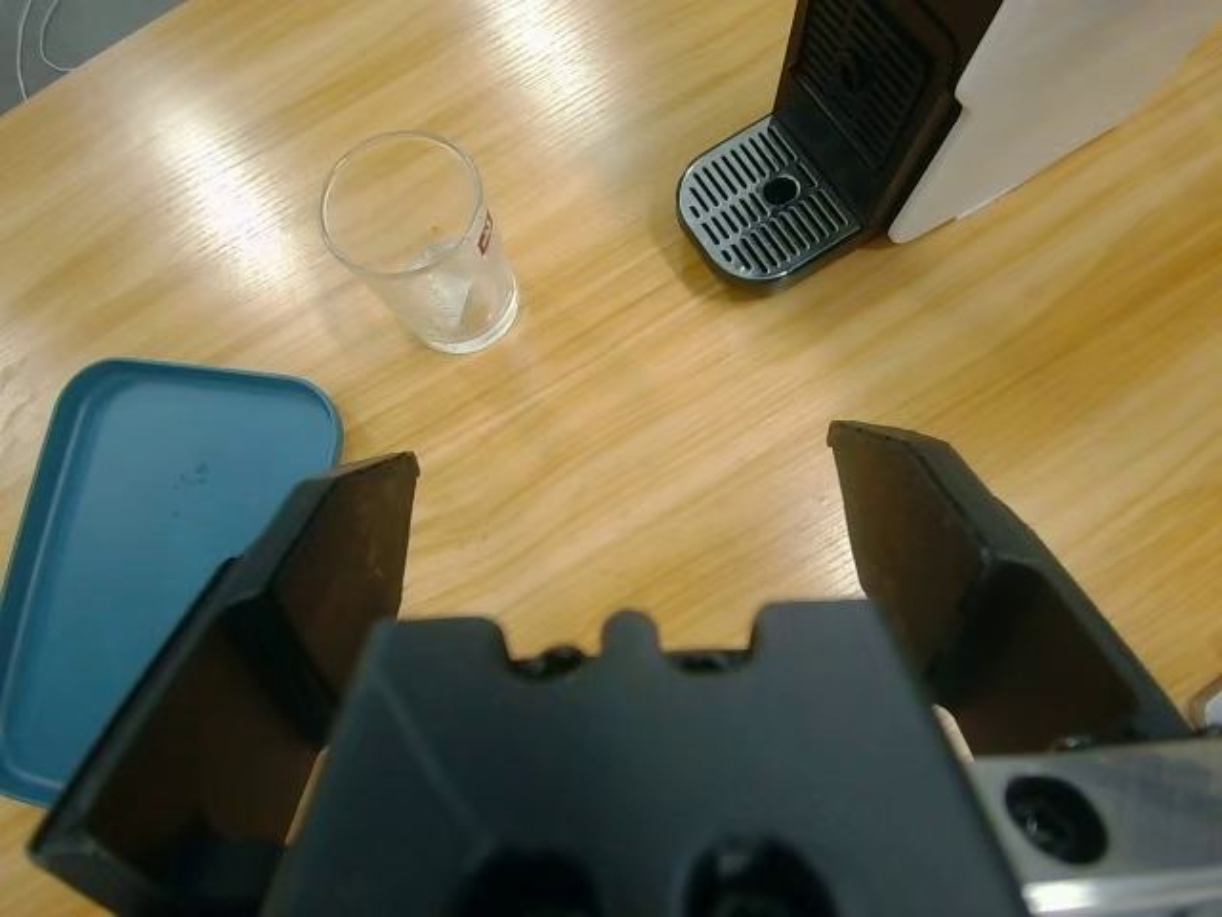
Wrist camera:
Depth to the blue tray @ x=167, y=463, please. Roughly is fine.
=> It's 12 in away.
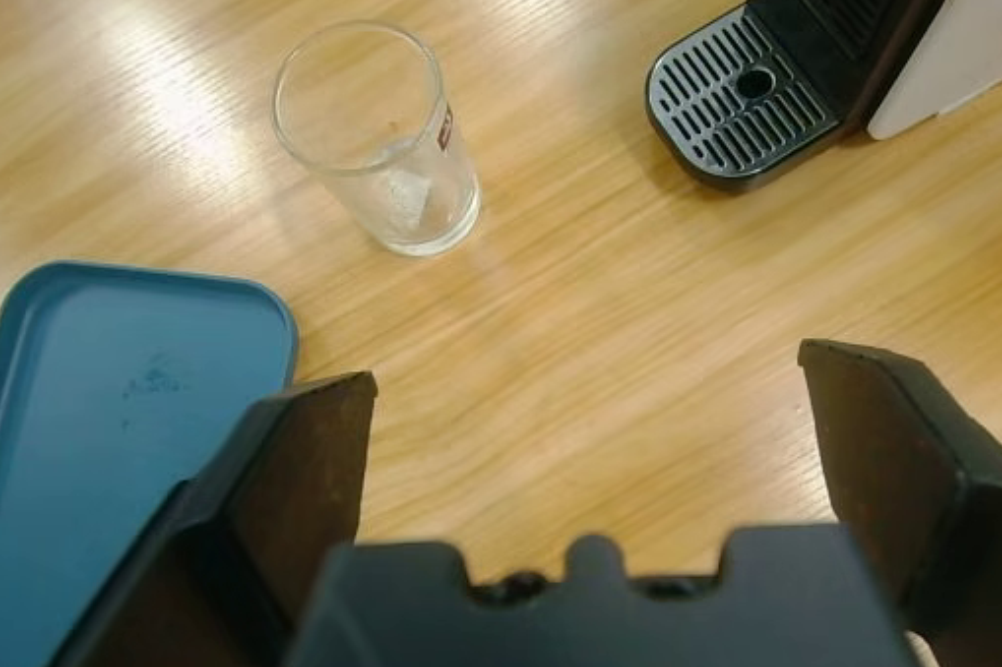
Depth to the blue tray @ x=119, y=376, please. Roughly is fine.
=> It's 12 in away.
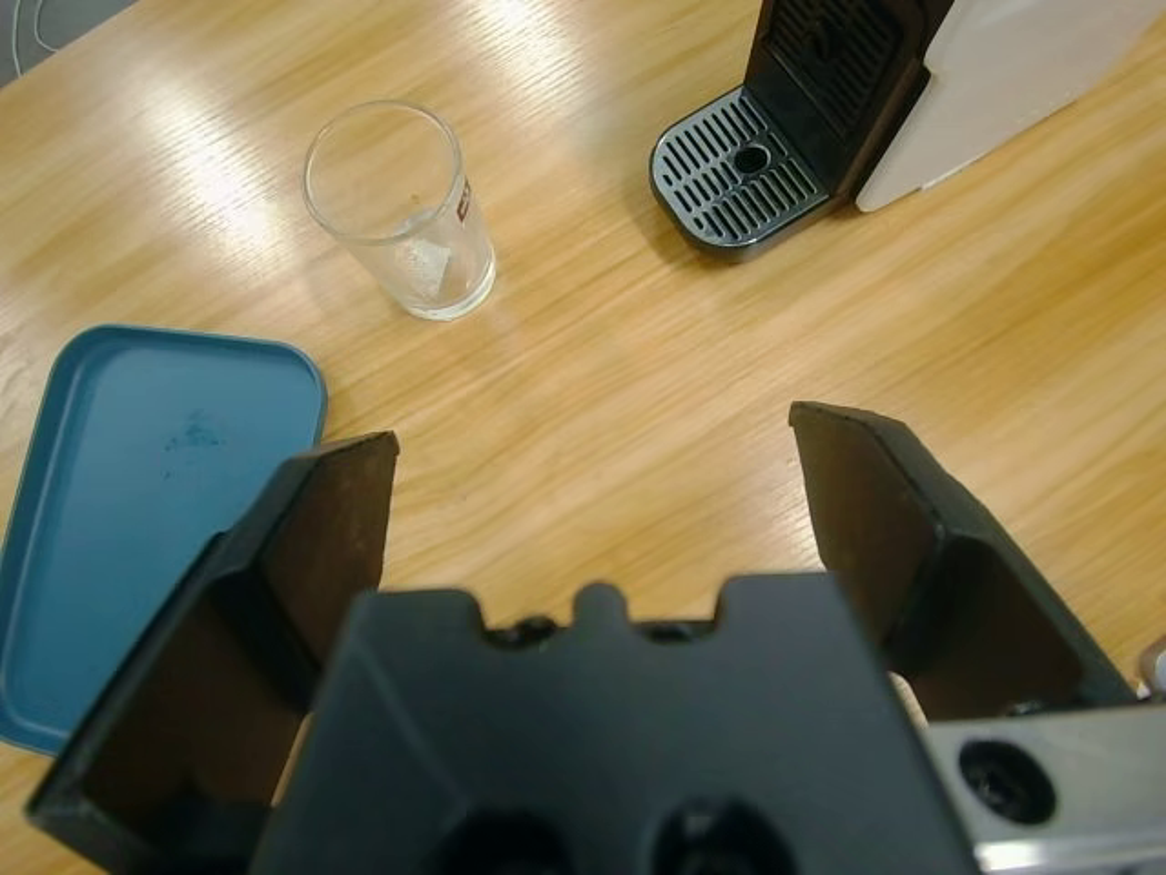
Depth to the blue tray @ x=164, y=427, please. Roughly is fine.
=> It's 12 in away.
